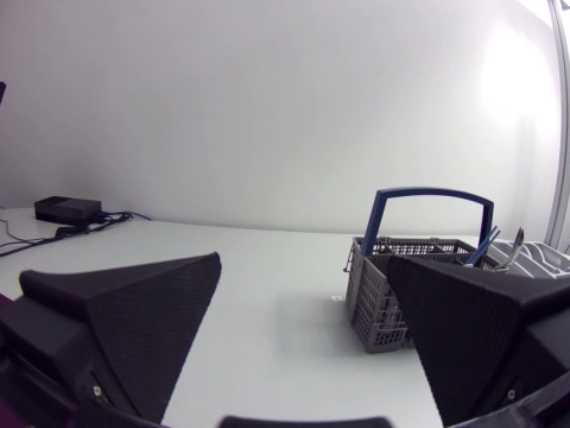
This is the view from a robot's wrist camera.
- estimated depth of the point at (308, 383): 26.4 centimetres.
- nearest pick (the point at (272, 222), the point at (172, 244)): The point at (172, 244).
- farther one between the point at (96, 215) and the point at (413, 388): The point at (96, 215).
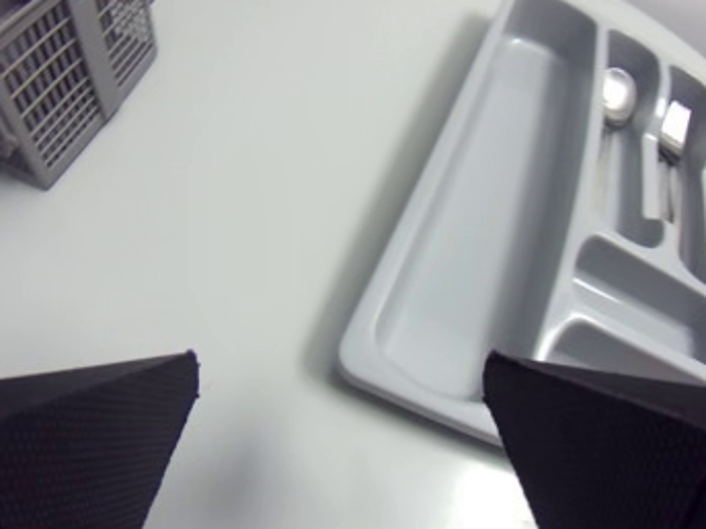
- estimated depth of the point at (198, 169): 27.2 centimetres.
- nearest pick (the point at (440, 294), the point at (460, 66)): The point at (440, 294).
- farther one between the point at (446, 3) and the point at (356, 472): The point at (446, 3).
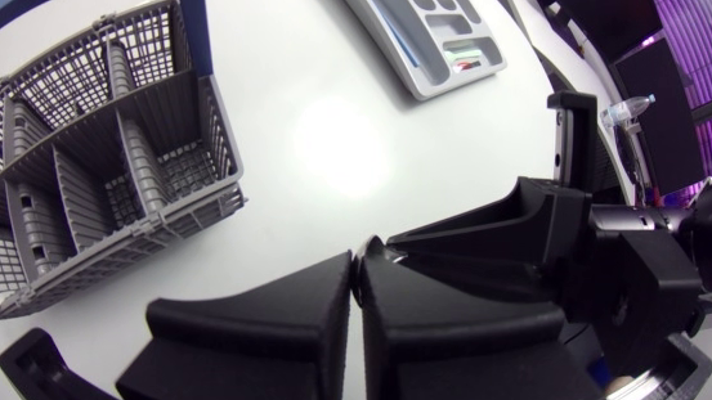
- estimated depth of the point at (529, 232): 10.7 centimetres.
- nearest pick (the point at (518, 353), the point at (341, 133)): The point at (518, 353).
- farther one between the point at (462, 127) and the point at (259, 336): The point at (462, 127).
